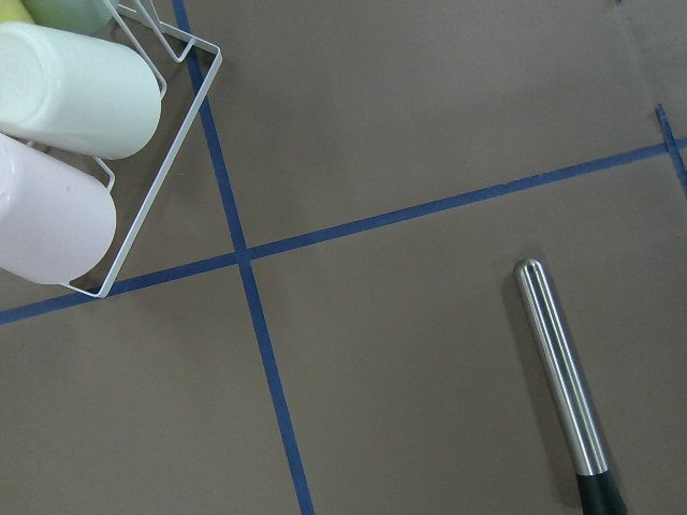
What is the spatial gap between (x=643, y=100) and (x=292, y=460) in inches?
17.51

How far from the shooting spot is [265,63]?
0.430m

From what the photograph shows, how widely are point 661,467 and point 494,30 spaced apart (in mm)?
406

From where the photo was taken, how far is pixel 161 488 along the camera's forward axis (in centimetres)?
37.6

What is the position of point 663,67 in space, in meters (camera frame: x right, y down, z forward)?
(0.301, -0.182, 0.467)

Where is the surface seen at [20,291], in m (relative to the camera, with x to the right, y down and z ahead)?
(-0.250, 0.024, 0.386)

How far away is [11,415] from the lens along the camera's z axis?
37.3cm

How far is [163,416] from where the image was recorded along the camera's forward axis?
38.3 centimetres

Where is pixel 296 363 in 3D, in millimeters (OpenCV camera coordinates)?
(-38, 82, 398)

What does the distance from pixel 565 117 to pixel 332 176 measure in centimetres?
21.9

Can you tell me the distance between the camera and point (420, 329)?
0.411 m

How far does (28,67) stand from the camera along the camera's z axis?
248mm

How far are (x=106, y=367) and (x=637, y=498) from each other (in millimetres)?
439

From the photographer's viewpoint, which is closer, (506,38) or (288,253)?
(288,253)

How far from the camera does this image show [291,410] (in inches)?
15.47

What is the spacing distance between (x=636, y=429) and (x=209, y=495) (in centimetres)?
35.0

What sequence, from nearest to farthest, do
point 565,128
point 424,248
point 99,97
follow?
point 99,97 → point 424,248 → point 565,128

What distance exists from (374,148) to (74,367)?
0.973ft

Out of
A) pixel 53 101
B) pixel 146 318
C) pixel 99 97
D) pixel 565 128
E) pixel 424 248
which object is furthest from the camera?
pixel 565 128

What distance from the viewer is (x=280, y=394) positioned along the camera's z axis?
0.394m

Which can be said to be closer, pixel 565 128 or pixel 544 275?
pixel 544 275

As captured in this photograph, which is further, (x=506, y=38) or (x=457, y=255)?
(x=506, y=38)

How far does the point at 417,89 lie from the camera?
1.444 ft
